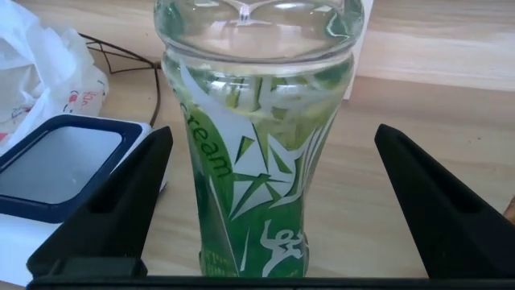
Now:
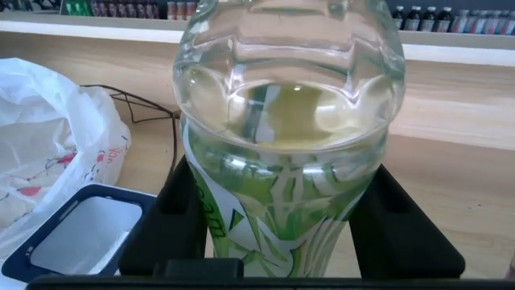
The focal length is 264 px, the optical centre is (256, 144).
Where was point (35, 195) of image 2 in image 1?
[1, 141]
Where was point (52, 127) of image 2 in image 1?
[17, 76]
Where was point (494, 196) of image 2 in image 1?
[493, 130]
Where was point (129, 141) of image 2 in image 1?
[106, 86]
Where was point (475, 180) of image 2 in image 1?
[474, 117]
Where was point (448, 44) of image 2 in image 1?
out of view
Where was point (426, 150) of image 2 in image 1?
[422, 92]
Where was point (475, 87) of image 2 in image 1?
[477, 21]
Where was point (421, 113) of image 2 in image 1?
[418, 54]
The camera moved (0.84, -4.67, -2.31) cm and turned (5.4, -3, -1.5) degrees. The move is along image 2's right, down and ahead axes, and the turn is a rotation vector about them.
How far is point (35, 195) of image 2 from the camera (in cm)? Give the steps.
In image 1: (1, 141)
Lens distortion: small
Without the rotation = (1, 141) rotated by (-5.4, 3, 1.5) degrees = (26, 159)
Shift in y = 159 - 195 = -36 px
Pixels from centre = 159 - 144 = 15 px
Depth = (focal length * move down - pixels from centre * move ahead) / shift = (264 * (-4.67) - 15 * (-2.31)) / (-36) = (-1232.88 - (-34.65)) / (-36) = -1198.23 / (-36) = 33.3 cm
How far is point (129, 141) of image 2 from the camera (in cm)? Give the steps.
In image 1: (106, 86)
Lens distortion: small
Without the rotation = (106, 86) rotated by (-5.4, 3, 1.5) degrees = (127, 109)
Shift in y = 109 - 141 = -32 px
Pixels from centre = 109 - 144 = -35 px
Depth = (focal length * move down - pixels from centre * move ahead) / shift = (264 * (-4.67) - (-35) * (-2.31)) / (-32) = (-1232.88 - 80.85) / (-32) = -1313.73 / (-32) = 41.1 cm
